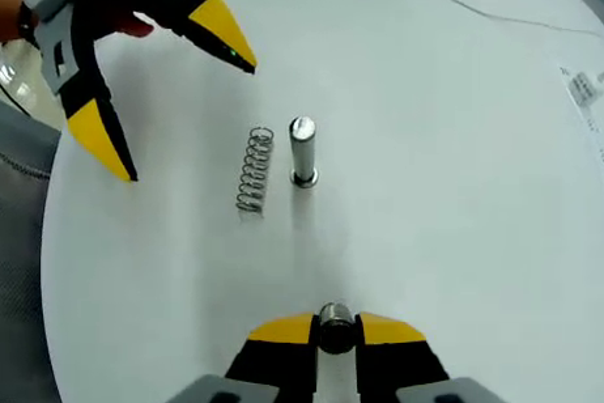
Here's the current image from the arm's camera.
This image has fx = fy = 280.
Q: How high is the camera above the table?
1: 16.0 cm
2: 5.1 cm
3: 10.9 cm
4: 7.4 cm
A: 1
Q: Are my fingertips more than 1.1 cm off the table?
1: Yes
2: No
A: 1
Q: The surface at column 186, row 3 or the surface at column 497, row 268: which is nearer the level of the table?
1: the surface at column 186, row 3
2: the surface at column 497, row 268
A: 2
